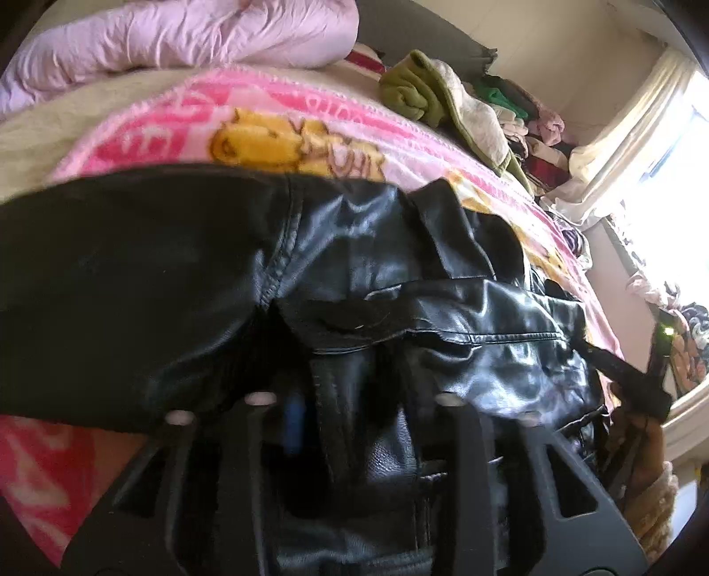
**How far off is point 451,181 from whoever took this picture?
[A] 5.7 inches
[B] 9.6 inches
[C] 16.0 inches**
C

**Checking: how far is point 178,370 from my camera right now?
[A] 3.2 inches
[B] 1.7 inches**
A

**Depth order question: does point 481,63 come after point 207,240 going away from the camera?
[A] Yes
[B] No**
A

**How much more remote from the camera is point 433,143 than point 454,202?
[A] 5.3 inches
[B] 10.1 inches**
B

